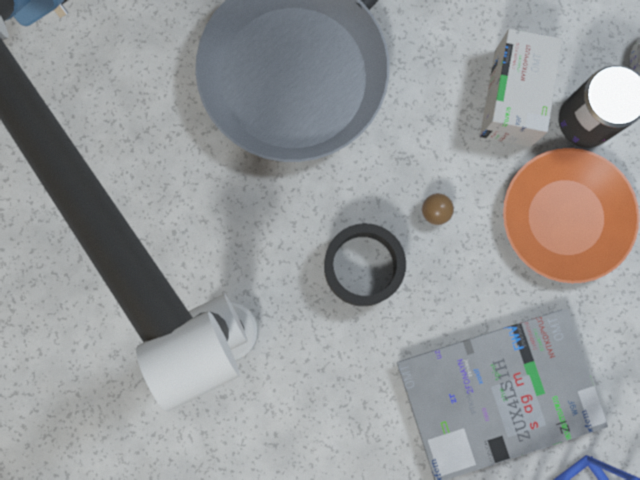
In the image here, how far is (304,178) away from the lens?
1028 millimetres

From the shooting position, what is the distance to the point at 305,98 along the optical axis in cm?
103.6

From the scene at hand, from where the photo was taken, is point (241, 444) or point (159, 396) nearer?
point (159, 396)

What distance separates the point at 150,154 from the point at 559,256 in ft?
1.743

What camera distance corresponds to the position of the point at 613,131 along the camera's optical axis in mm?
948

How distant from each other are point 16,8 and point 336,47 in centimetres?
39.5

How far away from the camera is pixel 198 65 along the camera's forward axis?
39.33 inches

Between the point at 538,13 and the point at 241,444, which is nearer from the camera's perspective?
the point at 241,444

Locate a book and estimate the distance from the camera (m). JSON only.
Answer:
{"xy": [501, 395], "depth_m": 0.976}

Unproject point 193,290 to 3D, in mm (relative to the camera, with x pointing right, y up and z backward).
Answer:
(-158, -63, -1010)

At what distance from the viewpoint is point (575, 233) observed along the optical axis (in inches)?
40.07

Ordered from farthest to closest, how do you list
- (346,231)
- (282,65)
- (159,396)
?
(282,65), (346,231), (159,396)

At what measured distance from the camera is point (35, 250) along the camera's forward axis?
3.330 ft

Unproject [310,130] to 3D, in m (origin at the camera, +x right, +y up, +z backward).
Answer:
(-0.012, 0.139, -1.031)

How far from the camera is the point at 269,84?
1038 millimetres

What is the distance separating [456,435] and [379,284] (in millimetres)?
204

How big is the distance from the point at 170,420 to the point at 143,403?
0.129 feet

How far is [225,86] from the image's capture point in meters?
1.037
